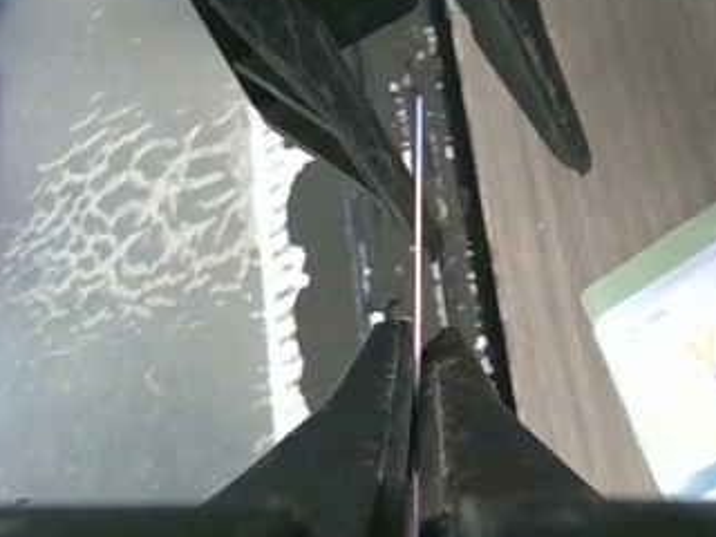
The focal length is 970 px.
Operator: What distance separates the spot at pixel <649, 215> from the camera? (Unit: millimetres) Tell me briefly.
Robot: The spot at pixel <649, 215> appears at a camera distance of 323 mm.
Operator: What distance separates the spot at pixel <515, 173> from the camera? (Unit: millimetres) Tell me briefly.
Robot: The spot at pixel <515, 173> appears at a camera distance of 371 mm.
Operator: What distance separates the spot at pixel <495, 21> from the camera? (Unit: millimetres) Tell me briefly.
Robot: The spot at pixel <495, 21> appears at a camera distance of 245 mm.
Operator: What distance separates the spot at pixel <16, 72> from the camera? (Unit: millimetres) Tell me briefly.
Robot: The spot at pixel <16, 72> appears at a camera distance of 752 mm.
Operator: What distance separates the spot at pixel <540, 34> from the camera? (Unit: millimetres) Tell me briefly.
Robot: The spot at pixel <540, 34> appears at a camera distance of 239 mm.
